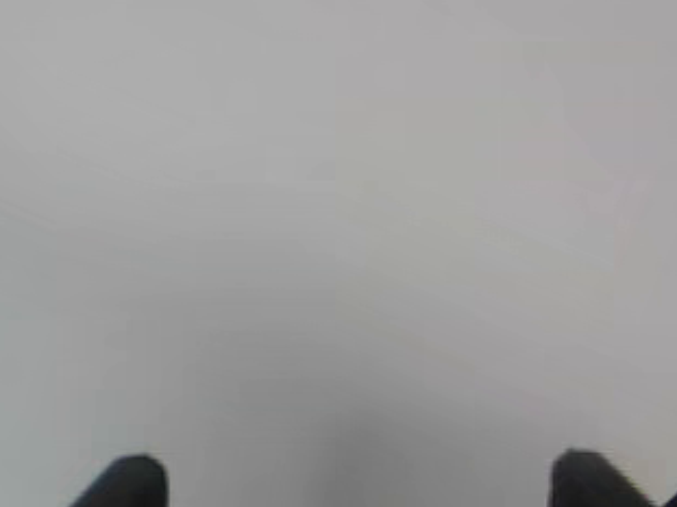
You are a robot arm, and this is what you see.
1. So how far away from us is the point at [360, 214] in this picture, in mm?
Roughly 336 millimetres
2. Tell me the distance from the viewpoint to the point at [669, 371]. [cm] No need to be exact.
Roughly 34 centimetres
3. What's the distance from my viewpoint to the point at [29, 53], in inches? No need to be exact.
Roughly 13 inches
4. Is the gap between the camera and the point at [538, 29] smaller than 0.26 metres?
No
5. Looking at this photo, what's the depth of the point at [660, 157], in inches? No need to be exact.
Roughly 13 inches
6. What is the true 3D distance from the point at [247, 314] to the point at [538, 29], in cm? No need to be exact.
Roughly 13 centimetres
